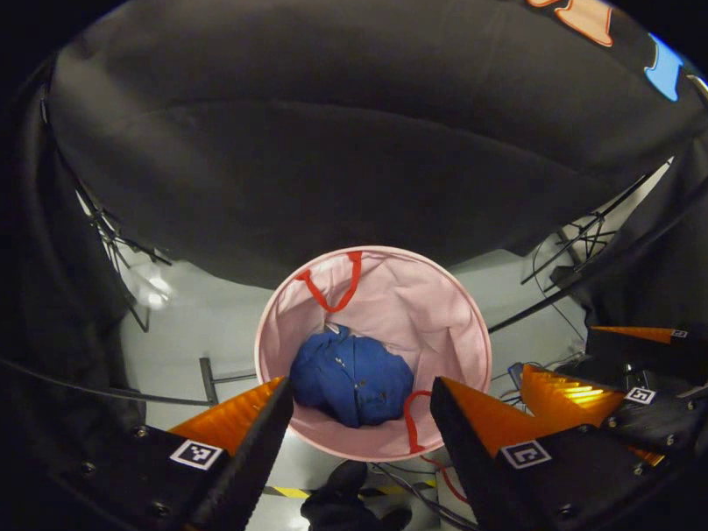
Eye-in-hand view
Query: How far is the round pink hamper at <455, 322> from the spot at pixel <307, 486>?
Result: ~62.9 cm
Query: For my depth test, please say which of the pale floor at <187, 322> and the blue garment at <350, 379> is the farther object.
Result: I think the pale floor.
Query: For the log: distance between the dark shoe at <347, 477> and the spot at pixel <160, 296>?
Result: Around 85.2 cm.
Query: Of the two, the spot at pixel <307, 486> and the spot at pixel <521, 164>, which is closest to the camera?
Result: Closer: the spot at pixel <521, 164>
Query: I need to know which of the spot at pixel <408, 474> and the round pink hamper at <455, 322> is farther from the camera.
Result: Farther: the spot at pixel <408, 474>
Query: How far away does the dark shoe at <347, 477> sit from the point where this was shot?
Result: 48.3 cm.
